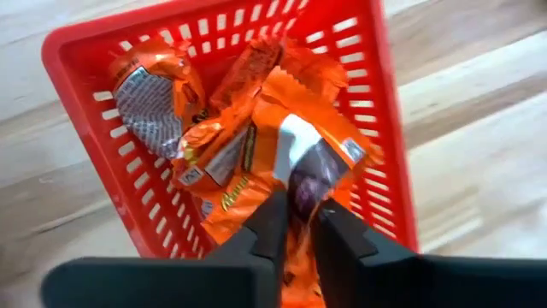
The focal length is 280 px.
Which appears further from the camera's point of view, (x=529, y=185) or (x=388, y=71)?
(x=529, y=185)

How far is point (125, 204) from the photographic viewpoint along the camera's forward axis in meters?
0.092

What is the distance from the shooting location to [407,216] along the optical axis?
12.6 centimetres

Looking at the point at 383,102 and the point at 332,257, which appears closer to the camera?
the point at 332,257

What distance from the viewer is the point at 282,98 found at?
97 millimetres

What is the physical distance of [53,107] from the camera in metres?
0.133

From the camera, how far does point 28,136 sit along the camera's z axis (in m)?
0.133

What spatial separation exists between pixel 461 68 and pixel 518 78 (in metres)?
0.052

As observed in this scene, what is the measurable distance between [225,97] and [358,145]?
55mm

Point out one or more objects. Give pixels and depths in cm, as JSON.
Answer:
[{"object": "red basket", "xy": [376, 128], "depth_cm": 11.8}]

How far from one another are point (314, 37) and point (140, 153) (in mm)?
91

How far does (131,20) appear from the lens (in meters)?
0.085

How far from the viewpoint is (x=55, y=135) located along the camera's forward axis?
0.445 ft

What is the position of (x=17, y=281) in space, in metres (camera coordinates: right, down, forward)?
(-0.137, 0.066, 0.146)

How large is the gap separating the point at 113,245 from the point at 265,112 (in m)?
0.125

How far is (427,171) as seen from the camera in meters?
0.198

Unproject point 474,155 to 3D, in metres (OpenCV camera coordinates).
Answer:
(0.149, -0.001, 0.205)

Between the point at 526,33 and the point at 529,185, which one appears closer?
the point at 526,33
